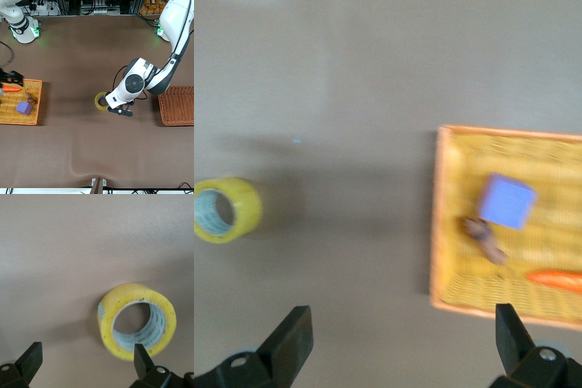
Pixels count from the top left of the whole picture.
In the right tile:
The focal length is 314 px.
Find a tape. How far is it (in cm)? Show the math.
Position in the image: (246, 207)
Opposite edges: (220, 178), (225, 242)
Apparent size = √((225 − 220)² + (242 − 178)²) = 64 px
Physical size ≈ 11.0 cm
Distance = focal length × physical size / apparent size = 314 × 11.0 / 64 = 54.0 cm
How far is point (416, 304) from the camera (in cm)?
56.3
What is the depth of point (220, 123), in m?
0.55
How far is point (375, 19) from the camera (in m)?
0.49
